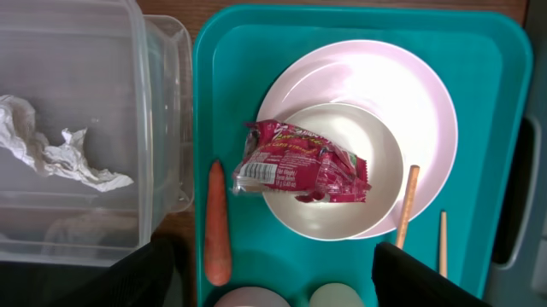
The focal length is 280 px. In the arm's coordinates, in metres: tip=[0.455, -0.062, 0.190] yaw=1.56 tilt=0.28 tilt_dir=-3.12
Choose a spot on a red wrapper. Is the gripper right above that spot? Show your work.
Red wrapper: at (295, 163)
Where the gripper would land: (274, 168)
Gap right in the image ~ 0.017 m
Gap up in the image ~ 0.003 m
Image right, in the arm's axes = (cos(yaw), sin(yaw)) = (cos(1.56), sin(1.56)) = (0.011, 1.000)
Image up, in the arm's axes = (-sin(yaw), cos(yaw)) = (-1.000, 0.011)
Move = gap right * image right + gap up * image up = 0.017 * (0.011, 1.000) + 0.003 * (-1.000, 0.011) = (-0.003, 0.017) m
Goal = tip + move = (0.455, -0.062) + (-0.003, 0.017) = (0.452, -0.045) m
Distance to move = sqrt((-0.003)**2 + 0.017**2) = 0.017 m
Lined up (within 0.02 m)? 0.017 < 0.02, so yes
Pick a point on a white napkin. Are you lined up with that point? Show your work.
White napkin: at (61, 161)
Where the gripper would land: (274, 168)
Gap right in the image ~ -0.207 m
Gap up in the image ~ -0.006 m (measured in the arm's xy plane; from this camera angle, the point appears above the landing spot)
Image right, in the arm's axes = (cos(yaw), sin(yaw)) = (cos(1.56), sin(1.56)) = (0.011, 1.000)
Image up, in the arm's axes = (-sin(yaw), cos(yaw)) = (-1.000, 0.011)
Move = gap right * image right + gap up * image up = -0.207 * (0.011, 1.000) + (-0.006) * (-1.000, 0.011) = (0.004, -0.207) m
Goal = tip + move = (0.455, -0.062) + (0.004, -0.207) = (0.459, -0.269) m
Distance to move = sqrt(0.004**2 + (-0.207)**2) = 0.207 m
Lined up (within 0.02 m)? 0.207 >= 0.02, so no
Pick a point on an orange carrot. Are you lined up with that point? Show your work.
Orange carrot: at (217, 254)
Where the gripper would land: (274, 168)
Gap right in the image ~ -0.056 m
Gap up in the image ~ -0.099 m
Image right, in the arm's axes = (cos(yaw), sin(yaw)) = (cos(1.56), sin(1.56)) = (0.011, 1.000)
Image up, in the arm's axes = (-sin(yaw), cos(yaw)) = (-1.000, 0.011)
Move = gap right * image right + gap up * image up = -0.056 * (0.011, 1.000) + (-0.099) * (-1.000, 0.011) = (0.098, -0.057) m
Goal = tip + move = (0.455, -0.062) + (0.098, -0.057) = (0.553, -0.119) m
Distance to move = sqrt(0.098**2 + (-0.057)**2) = 0.113 m
Lined up (within 0.02 m)? 0.113 >= 0.02, so no
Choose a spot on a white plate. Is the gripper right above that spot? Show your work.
White plate: at (365, 73)
Where the gripper would land: (274, 168)
Gap right in the image ~ 0.082 m
Gap up in the image ~ 0.080 m
Image right, in the arm's axes = (cos(yaw), sin(yaw)) = (cos(1.56), sin(1.56)) = (0.011, 1.000)
Image up, in the arm's axes = (-sin(yaw), cos(yaw)) = (-1.000, 0.011)
Move = gap right * image right + gap up * image up = 0.082 * (0.011, 1.000) + 0.080 * (-1.000, 0.011) = (-0.079, 0.083) m
Goal = tip + move = (0.455, -0.062) + (-0.079, 0.083) = (0.376, 0.021) m
Distance to move = sqrt((-0.079)**2 + 0.083**2) = 0.115 m
Lined up (within 0.02 m)? 0.115 >= 0.02, so no
